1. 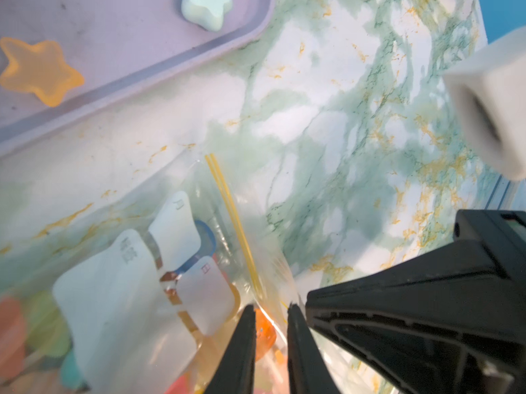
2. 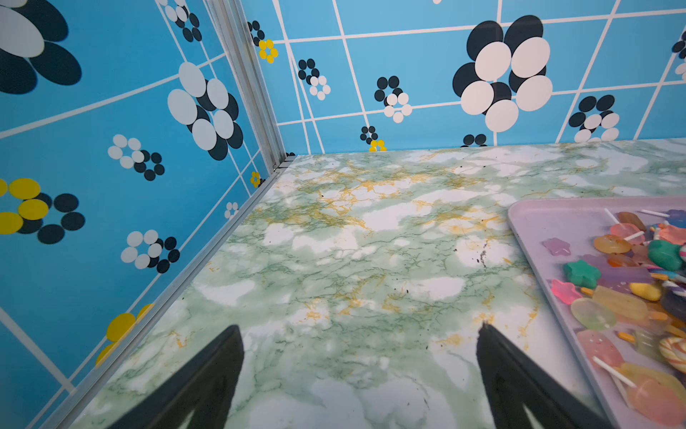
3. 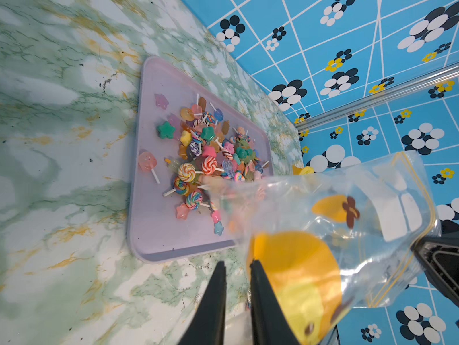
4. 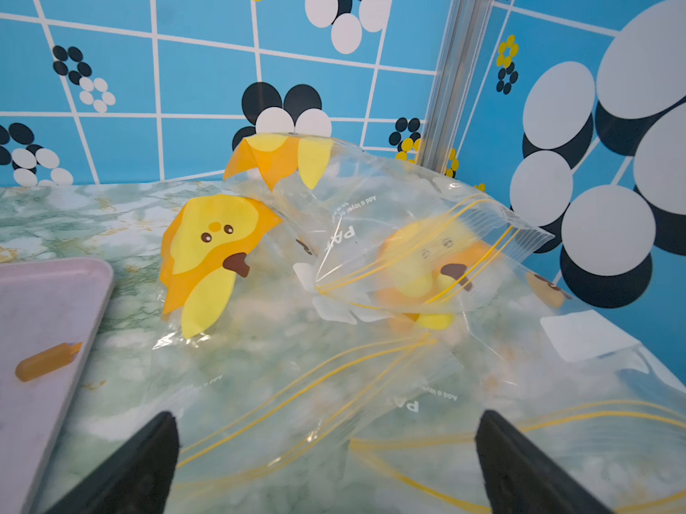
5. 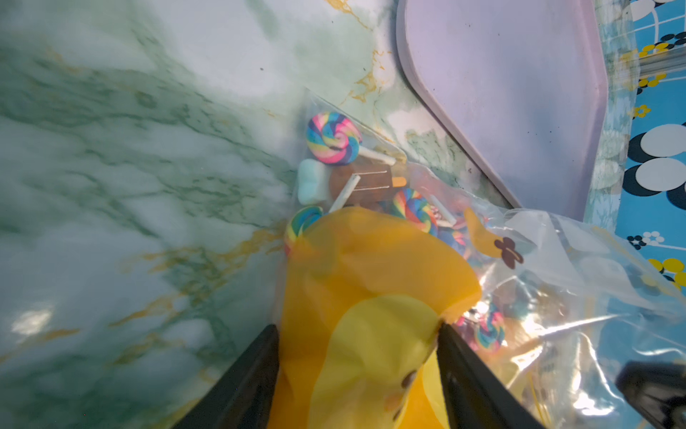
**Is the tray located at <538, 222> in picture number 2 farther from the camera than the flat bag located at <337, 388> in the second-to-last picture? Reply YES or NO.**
YES

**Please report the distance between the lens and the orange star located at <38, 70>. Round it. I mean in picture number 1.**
About 8 cm

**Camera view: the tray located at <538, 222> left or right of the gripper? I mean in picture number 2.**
Right

